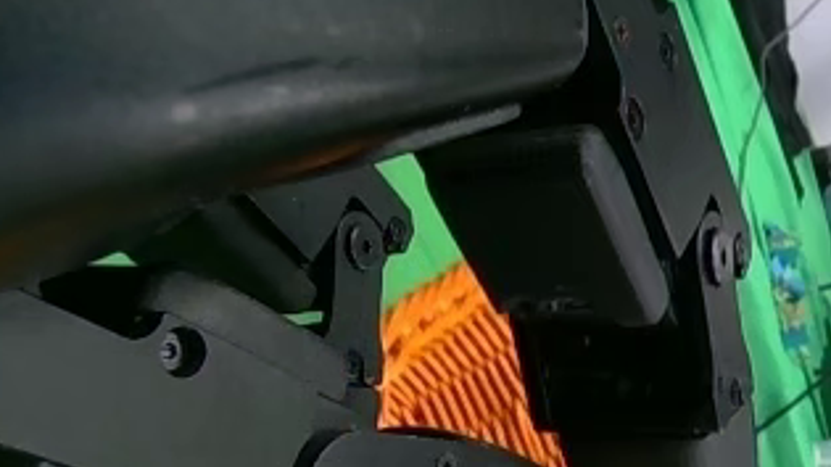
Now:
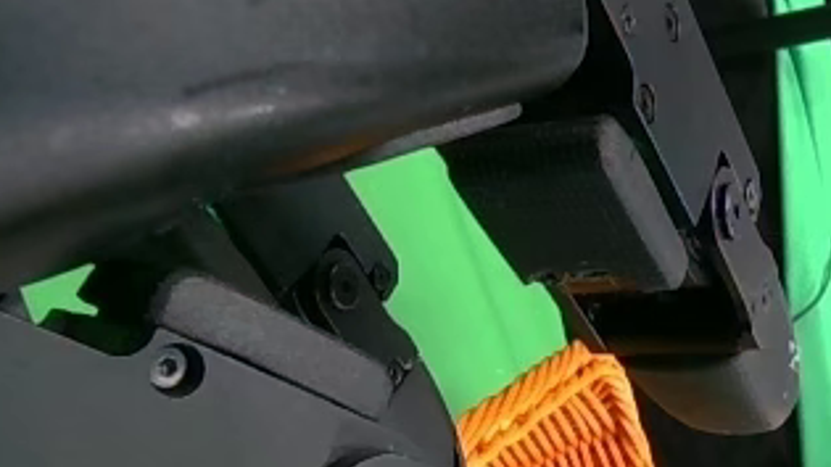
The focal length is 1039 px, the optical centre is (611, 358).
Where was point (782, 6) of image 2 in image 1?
out of view
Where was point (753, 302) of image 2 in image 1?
moved
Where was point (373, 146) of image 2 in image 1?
on the gripper
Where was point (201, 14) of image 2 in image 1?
on the gripper
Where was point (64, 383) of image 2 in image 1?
on the gripper
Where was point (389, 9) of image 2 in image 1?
on the gripper
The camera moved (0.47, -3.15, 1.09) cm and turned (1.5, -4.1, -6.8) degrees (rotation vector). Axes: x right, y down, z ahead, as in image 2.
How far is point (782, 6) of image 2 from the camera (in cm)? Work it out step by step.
Same point in image 1: out of view, so can't triangulate
Depth ~ 79.3 cm
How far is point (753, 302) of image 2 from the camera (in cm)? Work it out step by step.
Same point in image 1: it moved, so can't triangulate
Depth ~ 14.2 cm
